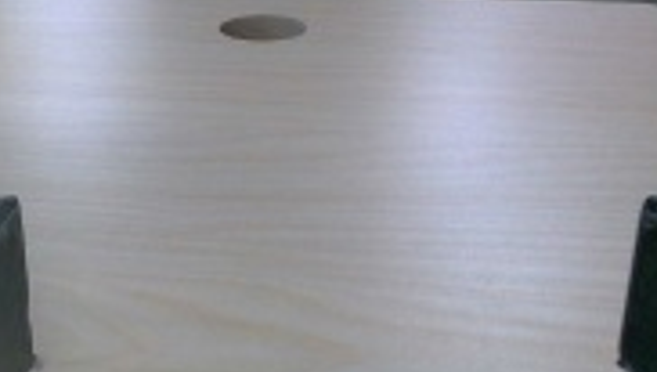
- estimated depth of point (153, 279): 0.229 m
- point (222, 1) observed depth: 0.494 m
- spatial distance point (536, 211) to point (222, 1): 0.288 m
- lens-to-point (406, 160) distance: 0.304 m
- point (102, 92)–point (406, 160) distance: 0.146 m
- point (297, 131) to point (200, 225) straight line: 0.082 m
